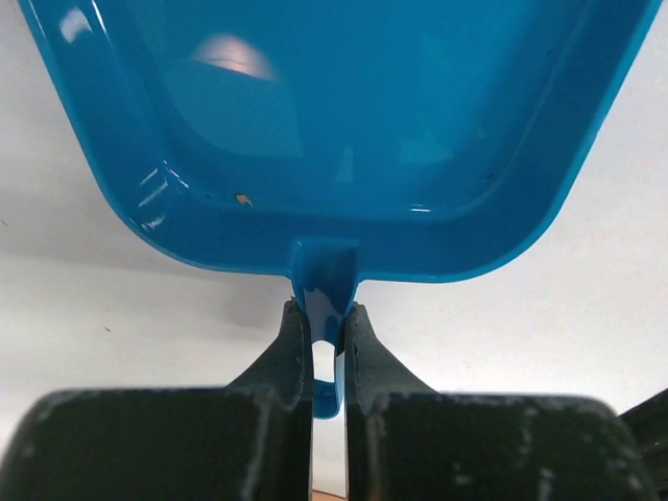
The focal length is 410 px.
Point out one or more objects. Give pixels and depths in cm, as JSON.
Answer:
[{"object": "pan", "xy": [344, 115], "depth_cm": 11.5}]

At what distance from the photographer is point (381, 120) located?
116mm

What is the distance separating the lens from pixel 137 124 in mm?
114

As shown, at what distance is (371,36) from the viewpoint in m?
0.102

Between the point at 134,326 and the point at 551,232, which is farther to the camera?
the point at 134,326

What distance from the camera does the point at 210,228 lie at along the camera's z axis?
125 millimetres

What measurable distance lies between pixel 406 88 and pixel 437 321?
0.100 metres

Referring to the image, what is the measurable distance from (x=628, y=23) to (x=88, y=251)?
175 mm

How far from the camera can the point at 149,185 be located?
0.120 m

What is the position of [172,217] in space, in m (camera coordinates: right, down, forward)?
(-0.050, -0.011, 0.123)

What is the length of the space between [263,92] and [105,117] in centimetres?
4.1

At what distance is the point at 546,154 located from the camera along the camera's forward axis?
104 millimetres

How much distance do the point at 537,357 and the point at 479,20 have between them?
0.150 metres

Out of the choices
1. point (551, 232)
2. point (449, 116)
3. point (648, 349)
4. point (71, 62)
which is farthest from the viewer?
point (648, 349)

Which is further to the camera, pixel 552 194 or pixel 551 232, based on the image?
pixel 551 232

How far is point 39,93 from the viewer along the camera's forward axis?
0.109 metres

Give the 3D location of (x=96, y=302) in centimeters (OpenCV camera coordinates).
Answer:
(-10.5, 2.1, 17.7)

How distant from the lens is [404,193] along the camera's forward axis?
126 millimetres
